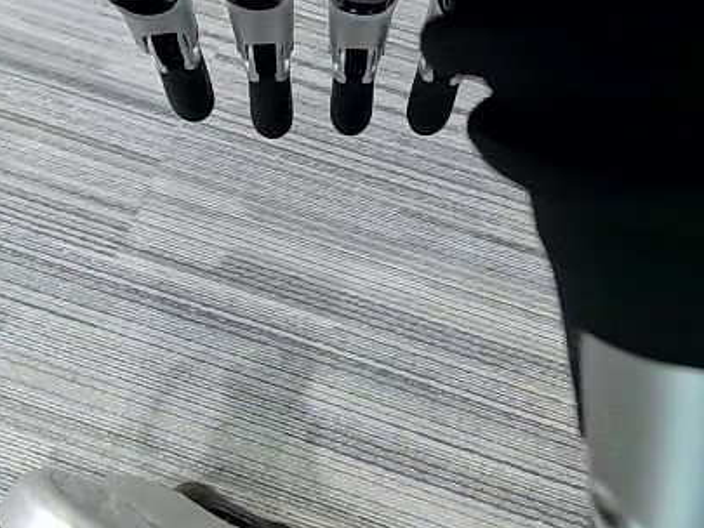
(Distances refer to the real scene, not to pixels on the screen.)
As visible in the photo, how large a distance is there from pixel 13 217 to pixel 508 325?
1.667 feet

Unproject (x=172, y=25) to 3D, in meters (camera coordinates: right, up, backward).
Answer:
(-0.045, 0.060, -0.131)

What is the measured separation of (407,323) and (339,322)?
66mm

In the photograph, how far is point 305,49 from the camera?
0.63 metres

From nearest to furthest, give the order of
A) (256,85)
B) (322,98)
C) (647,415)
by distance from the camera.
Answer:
(647,415), (256,85), (322,98)

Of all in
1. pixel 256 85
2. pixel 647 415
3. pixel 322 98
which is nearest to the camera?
pixel 647 415

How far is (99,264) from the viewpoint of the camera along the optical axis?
519mm

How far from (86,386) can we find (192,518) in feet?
0.84

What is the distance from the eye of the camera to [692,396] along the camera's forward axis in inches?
2.63

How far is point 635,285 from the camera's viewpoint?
6.4cm

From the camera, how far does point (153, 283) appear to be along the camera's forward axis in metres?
0.52

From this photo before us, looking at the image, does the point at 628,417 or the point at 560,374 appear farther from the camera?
the point at 560,374

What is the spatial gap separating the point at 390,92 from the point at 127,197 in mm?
315

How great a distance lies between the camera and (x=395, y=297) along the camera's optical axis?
548 millimetres

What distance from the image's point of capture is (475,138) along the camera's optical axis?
69 mm

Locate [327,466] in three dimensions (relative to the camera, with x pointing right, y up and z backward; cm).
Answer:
(-2.3, -18.0, -49.5)

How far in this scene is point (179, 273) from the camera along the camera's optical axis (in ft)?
1.73

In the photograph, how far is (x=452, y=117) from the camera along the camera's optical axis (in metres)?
0.62

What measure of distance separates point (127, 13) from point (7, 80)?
22.52 inches

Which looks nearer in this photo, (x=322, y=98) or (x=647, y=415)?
(x=647, y=415)

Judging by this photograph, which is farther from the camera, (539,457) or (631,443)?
(539,457)

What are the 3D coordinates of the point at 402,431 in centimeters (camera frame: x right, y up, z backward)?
(4.4, -15.3, -51.2)

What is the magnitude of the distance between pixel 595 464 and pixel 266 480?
17.70 inches
